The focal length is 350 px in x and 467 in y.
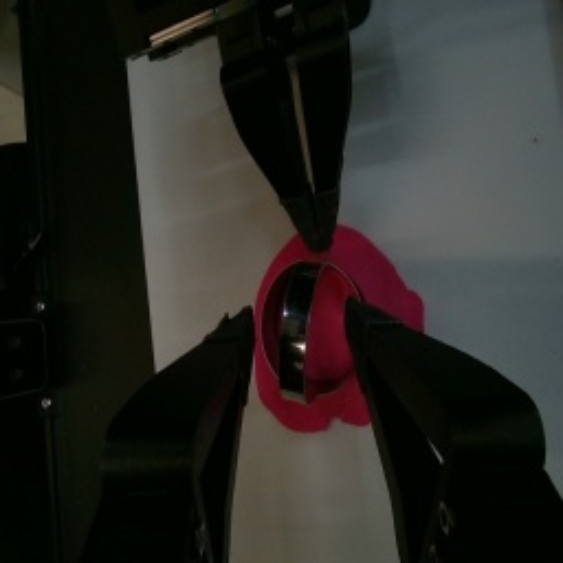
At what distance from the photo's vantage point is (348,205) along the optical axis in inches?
8.52

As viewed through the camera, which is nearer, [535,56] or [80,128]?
[535,56]

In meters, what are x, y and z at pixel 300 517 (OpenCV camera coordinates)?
(0.013, 0.113, 0.219)

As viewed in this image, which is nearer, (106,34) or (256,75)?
(256,75)

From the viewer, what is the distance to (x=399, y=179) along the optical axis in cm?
20.8

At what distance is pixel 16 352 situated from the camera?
0.902 feet

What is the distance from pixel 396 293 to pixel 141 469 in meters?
0.165

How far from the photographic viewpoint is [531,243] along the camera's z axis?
0.614ft

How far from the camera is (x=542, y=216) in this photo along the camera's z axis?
0.610 ft

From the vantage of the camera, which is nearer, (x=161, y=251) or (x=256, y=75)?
(x=256, y=75)

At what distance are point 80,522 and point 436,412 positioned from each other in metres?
0.296

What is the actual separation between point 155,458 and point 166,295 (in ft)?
0.628

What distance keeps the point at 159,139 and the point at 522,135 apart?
237mm

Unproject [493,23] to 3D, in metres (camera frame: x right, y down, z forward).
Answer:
(0.123, -0.111, 0.196)

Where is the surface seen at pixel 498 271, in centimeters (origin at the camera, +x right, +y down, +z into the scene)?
(12.3, -0.4, 19.1)

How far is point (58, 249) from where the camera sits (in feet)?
0.929

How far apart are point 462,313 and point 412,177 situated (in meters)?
0.067

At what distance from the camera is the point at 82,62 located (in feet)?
0.926

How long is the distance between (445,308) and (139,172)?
0.226 meters

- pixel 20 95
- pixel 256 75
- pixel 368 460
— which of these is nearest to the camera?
pixel 256 75

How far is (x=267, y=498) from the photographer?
0.225m

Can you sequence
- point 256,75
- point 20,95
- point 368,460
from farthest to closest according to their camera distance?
point 20,95 > point 368,460 > point 256,75

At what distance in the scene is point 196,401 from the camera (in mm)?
81
